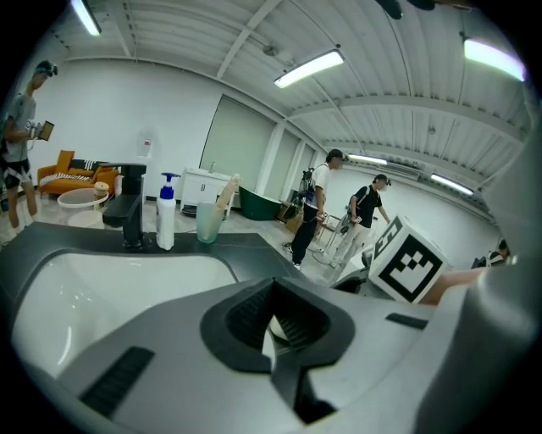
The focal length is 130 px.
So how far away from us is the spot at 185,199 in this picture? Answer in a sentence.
The spot at 185,199 sits about 6.5 ft away.

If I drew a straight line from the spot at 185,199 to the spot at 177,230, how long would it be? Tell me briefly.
About 2.4 ft apart.

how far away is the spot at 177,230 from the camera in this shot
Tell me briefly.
Close to 4.9 ft.

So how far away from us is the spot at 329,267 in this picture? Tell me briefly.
6.1 ft, roughly.

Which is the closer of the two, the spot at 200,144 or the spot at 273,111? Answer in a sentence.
It's the spot at 200,144.

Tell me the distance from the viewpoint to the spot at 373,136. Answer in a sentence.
It's 7.3 ft away.

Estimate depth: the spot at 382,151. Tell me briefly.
7.6 ft, roughly.

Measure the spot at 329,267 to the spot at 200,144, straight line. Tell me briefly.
Best guess: 10.6 ft.

